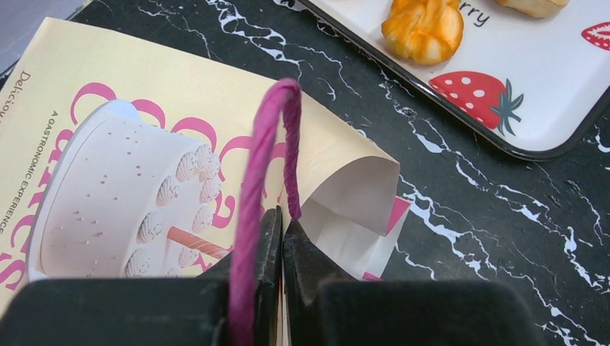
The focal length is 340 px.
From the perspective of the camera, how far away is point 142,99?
0.722 feet

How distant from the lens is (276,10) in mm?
352

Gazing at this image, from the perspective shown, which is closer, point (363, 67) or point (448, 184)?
point (448, 184)

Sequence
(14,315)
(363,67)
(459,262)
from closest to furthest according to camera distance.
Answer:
(14,315)
(459,262)
(363,67)

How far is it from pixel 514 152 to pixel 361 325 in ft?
1.034

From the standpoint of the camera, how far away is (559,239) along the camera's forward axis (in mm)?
296

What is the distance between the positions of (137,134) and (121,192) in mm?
37

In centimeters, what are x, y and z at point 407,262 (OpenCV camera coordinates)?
(8.6, 7.6, 29.4)

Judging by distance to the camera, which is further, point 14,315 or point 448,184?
point 448,184

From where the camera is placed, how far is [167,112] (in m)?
0.212

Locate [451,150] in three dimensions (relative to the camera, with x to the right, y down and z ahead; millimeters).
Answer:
(131, -20, 315)

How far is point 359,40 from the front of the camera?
12.69 inches

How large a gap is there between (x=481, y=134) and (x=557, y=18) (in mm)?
148

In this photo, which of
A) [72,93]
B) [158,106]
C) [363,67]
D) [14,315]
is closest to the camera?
[14,315]

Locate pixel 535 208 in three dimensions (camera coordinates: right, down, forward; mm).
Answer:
(198, 31, 302)

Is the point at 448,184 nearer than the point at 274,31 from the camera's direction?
Yes

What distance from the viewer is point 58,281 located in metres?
0.032

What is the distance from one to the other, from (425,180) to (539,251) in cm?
10.9

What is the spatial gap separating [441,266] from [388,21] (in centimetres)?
21.8

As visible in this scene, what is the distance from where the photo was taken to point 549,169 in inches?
12.21

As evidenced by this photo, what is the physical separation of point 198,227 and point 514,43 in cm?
33.3

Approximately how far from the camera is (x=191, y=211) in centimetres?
18.2

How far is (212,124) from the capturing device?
20.3cm
